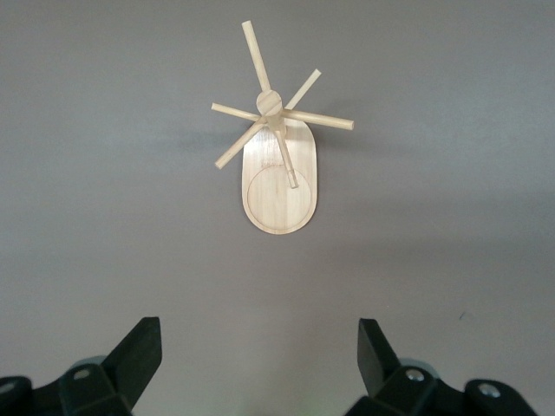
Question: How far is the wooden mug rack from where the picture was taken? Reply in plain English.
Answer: Looking through the camera, the wooden mug rack is about 61.5 cm away.

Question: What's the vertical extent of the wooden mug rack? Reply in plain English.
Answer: The wooden mug rack stands 28.6 cm high.

